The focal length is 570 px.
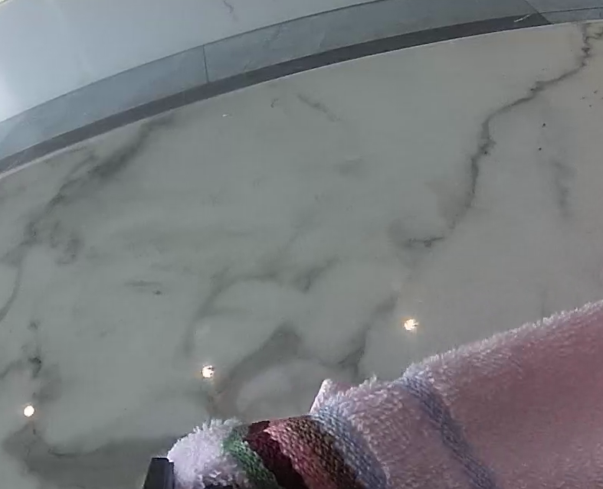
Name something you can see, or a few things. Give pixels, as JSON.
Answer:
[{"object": "pink towel", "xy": [562, 439]}]

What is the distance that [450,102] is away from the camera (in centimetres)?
32.3

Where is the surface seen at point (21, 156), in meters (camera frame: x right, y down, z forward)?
(-0.614, -0.216, 1.165)

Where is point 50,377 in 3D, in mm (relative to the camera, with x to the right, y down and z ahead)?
(-118, 61, 245)

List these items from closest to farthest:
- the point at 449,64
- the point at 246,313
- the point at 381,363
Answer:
the point at 381,363 → the point at 246,313 → the point at 449,64

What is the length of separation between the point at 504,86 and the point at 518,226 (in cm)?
11.6

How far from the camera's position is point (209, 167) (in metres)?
0.323

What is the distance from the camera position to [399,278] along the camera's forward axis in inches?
9.69

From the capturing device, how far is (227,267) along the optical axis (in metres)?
0.269

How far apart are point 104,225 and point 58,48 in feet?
3.591

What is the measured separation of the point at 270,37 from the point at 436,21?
372mm

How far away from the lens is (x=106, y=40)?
1.217 metres

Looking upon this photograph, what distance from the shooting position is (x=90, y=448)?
0.216m

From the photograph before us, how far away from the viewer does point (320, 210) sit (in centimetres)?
28.2

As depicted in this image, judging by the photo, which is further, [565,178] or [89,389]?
[565,178]

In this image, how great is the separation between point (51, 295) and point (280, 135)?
0.517 ft

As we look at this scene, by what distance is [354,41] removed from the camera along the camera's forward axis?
116.1 centimetres

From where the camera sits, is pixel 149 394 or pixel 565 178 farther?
pixel 565 178
